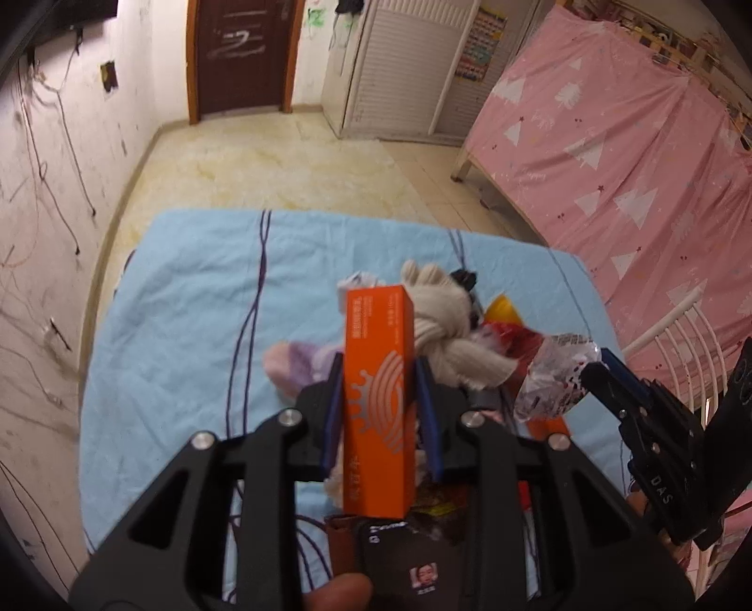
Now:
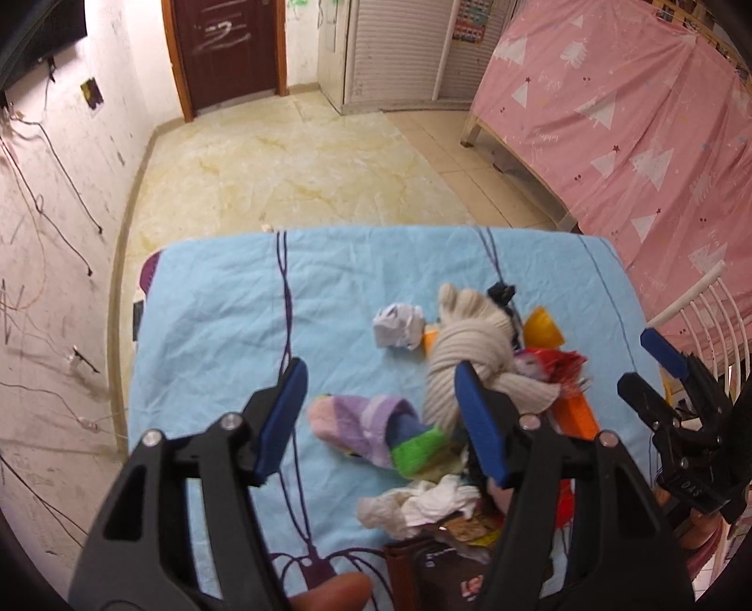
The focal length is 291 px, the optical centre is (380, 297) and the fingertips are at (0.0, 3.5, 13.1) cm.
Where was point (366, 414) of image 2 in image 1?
[318, 356]
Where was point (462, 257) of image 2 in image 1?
[430, 250]
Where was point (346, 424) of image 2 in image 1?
[298, 370]
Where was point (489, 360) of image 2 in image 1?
[444, 319]
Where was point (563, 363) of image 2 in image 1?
[521, 337]
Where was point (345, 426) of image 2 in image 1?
[297, 371]
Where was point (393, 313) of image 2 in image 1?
[357, 279]
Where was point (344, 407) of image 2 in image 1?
[299, 352]
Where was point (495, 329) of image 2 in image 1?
[453, 298]
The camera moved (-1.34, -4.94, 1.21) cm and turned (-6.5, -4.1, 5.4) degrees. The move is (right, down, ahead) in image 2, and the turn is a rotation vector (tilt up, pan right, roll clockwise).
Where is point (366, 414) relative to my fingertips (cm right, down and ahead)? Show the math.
Same point in image 1: (318, 356)
Lens distortion: small
Corrected for the turn = (318, 356) rotated by (6.5, 4.1, -5.4) degrees = (344, 326)
Disparity in y = 326 − 414 = -88 px
Pixels from centre = 326 − 297 = 29 px
Depth = (focal length × move down − pixels from centre × move ahead) ÷ disparity = (291 × (-4.94) − 29 × 1.21) ÷ (-88) = (-1437.54 − 35.09) ÷ (-88) = -1472.63 ÷ (-88) = 16.7 cm
Right of the camera ≈ -0.8 cm
Down from the camera ≈ 7.2 cm
From the fingertips = (right, down, depth) − fingertips = (-0.8, 7.2, 16.7) − (0.0, 3.5, 13.1) = (-0.8, 3.7, 3.6) cm
Between the fingers? no
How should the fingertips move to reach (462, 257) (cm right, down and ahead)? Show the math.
Same point in image 1: (430, 250)
Lens distortion: small
Corrected for the turn = (430, 250) rotated by (6.5, 4.1, -5.4) degrees = (447, 209)
Disparity in y = 209 − 257 = -48 px
Pixels from centre = 209 − 297 = -88 px
Depth = (focal length × move down − pixels from centre × move ahead) ÷ disparity = (291 × (-4.94) − (-88) × 1.21) ÷ (-48) = (-1437.54 − (-106.48)) ÷ (-48) = -1331.06 ÷ (-48) = 27.7 cm
Right of the camera ≈ 8.1 cm
Down from the camera ≈ -3.9 cm
From the fingertips = (right, down, depth) − fingertips = (8.1, -3.9, 27.7) − (0.0, 3.5, 13.1) = (8.1, -7.4, 14.6) cm
Between the fingers? no
